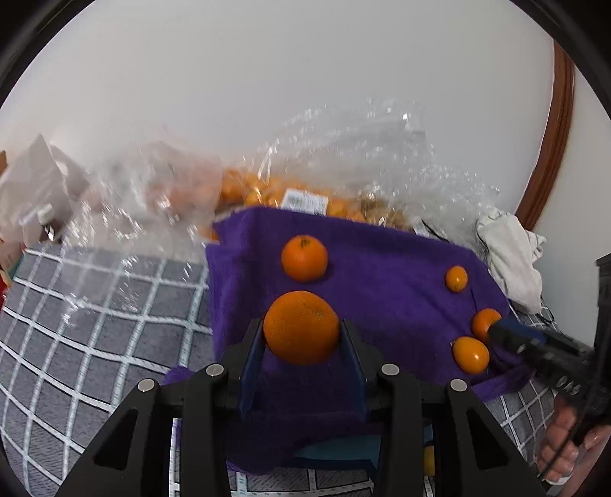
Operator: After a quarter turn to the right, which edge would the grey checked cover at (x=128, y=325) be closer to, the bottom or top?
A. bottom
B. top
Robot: B
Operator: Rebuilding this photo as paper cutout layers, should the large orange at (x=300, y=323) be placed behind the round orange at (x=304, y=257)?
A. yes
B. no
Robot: B
